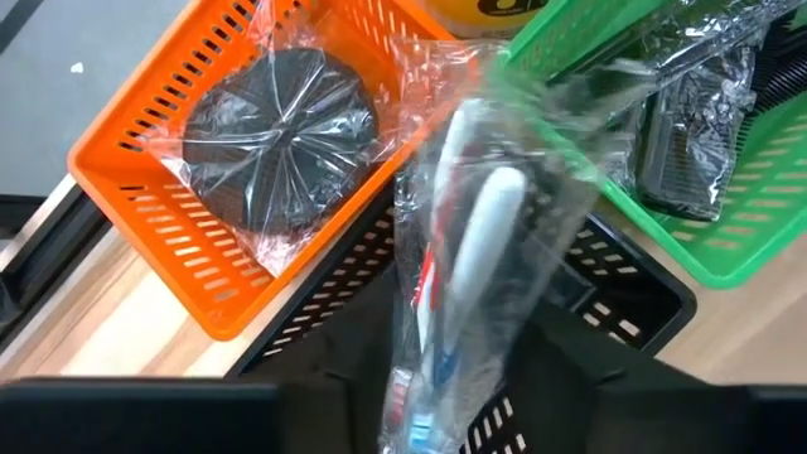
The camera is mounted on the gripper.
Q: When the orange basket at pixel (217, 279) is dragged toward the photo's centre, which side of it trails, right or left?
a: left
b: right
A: a
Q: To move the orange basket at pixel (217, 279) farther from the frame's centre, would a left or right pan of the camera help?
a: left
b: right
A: b
